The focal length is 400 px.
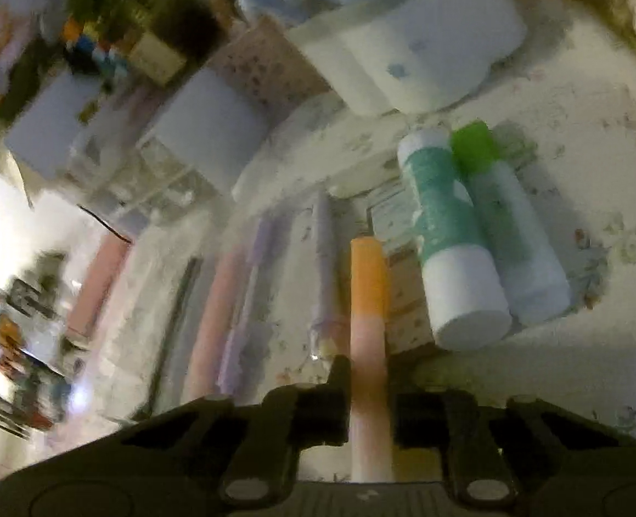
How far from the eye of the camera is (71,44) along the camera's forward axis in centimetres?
34.6

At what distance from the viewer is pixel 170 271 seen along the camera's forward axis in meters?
0.367

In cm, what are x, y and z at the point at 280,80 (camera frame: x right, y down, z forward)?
(-3.8, -16.5, 35.4)

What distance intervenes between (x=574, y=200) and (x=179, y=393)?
0.774 ft

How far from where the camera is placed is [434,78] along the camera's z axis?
8.49 inches

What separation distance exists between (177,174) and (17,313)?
1.910 feet

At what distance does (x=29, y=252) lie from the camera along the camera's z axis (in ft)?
4.100

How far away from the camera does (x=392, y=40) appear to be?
0.201m

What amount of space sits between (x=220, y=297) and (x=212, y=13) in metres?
0.296

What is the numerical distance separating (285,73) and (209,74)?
7.6 cm

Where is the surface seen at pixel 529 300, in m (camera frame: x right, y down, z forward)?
(0.076, 0.015, 0.132)

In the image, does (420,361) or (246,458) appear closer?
(246,458)

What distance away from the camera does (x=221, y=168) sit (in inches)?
14.27

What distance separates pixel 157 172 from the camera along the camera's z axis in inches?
14.09

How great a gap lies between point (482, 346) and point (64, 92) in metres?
0.453

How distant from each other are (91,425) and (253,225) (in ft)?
0.879

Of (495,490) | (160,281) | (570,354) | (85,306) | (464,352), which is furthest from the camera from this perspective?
(85,306)

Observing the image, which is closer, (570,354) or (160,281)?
(570,354)

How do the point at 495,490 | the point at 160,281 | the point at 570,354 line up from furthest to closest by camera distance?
the point at 160,281
the point at 570,354
the point at 495,490

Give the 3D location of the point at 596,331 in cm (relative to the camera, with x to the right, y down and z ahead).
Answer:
(9.6, 2.5, 11.6)

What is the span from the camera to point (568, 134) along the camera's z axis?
6.50 inches

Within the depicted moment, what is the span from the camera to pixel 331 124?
0.318 meters
